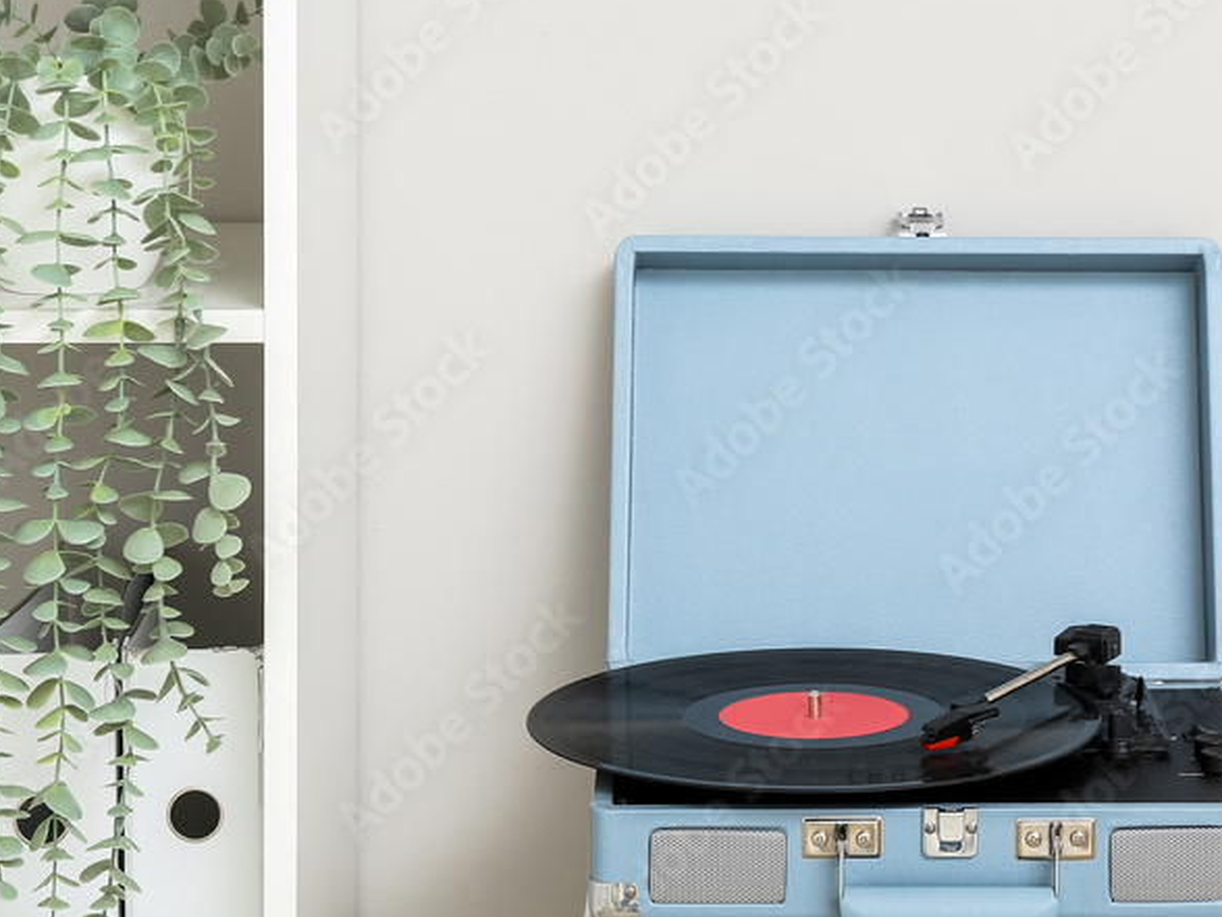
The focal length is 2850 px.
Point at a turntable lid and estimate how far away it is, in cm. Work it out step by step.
Position in the image: (921, 450)
Edge pixels: (616, 437), (1220, 456)
Apparent span = sqrt((1220 - 616)**2 + (456 - 437)**2) = 604 px
Physical span ~ 34.9 cm
Distance from the camera = focal length * physical span / apparent span = 2850 * 34.9 / 604 = 164.7 cm
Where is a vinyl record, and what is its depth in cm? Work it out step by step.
Position in the image: (805, 720)
Edge pixels: (526, 720), (1096, 724)
Apparent span = sqrt((1096 - 526)**2 + (724 - 720)**2) = 570 px
Physical span ~ 29.4 cm
Distance from the camera = focal length * physical span / apparent span = 2850 * 29.4 / 570 = 147.0 cm
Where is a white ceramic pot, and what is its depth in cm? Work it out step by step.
Position in the image: (73, 217)
Edge pixels: (15, 292), (134, 123)
Apparent span = sqrt((134 - 15)**2 + (292 - 123)**2) = 207 px
Physical span ~ 10.1 cm
Distance from the camera = focal length * physical span / apparent span = 2850 * 10.1 / 207 = 139.1 cm
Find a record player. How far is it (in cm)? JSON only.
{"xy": [921, 599], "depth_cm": 164.2}
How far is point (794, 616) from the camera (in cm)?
164.2
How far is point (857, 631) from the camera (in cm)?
164.3
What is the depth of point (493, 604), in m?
1.72
